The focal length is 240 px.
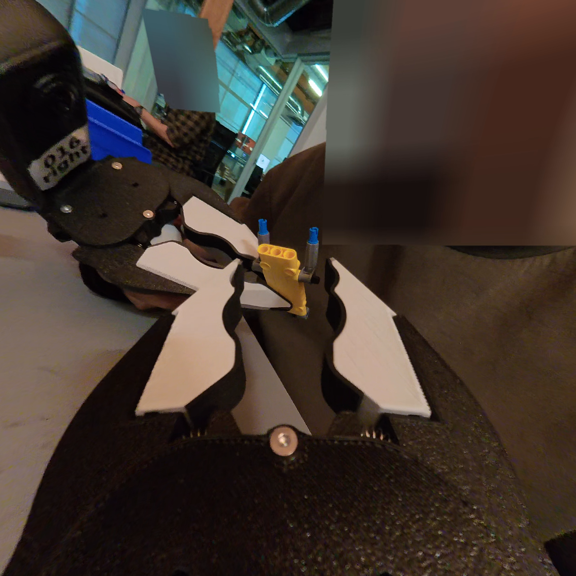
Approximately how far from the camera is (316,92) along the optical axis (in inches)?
146.19

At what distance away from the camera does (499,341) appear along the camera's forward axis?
16.9 cm

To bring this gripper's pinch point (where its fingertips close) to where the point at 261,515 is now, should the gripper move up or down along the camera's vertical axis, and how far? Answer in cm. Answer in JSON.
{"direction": "down", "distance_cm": 5.4}

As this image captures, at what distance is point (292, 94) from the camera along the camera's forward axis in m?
4.076

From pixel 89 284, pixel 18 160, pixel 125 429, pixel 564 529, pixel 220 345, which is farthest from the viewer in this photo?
pixel 89 284

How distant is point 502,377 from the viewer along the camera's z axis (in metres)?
0.162

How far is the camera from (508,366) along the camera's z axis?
0.533ft

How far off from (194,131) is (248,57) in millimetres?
4305

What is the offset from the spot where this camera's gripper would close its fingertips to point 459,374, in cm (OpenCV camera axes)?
(12.4, 7.7, 2.3)

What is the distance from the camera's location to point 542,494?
0.142 meters

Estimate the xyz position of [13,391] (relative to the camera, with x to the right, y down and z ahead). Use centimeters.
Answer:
(-14.5, 5.5, 12.8)

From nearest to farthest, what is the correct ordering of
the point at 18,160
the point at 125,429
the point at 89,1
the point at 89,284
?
the point at 125,429 < the point at 18,160 < the point at 89,284 < the point at 89,1

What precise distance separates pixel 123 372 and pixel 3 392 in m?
0.118

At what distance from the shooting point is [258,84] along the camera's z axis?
16.359 feet

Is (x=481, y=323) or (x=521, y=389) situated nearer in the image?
(x=521, y=389)

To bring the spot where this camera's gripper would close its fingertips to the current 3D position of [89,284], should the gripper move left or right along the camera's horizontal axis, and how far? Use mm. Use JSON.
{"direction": "left", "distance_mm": 171}

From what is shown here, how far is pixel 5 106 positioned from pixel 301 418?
0.838ft

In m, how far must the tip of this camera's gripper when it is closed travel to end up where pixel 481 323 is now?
0.150

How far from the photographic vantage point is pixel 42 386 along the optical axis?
13.7 cm

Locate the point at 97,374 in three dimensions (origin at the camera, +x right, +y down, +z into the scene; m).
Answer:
(-0.125, 0.056, 0.158)

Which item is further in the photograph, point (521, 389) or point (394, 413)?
point (521, 389)

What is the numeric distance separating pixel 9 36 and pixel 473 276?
10.70 inches

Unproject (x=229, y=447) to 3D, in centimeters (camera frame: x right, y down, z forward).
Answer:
(-1.2, 3.4, 5.1)

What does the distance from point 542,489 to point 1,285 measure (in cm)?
37.6

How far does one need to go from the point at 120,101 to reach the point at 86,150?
5.275ft

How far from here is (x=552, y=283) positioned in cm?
16.6

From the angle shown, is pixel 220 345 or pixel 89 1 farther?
pixel 89 1
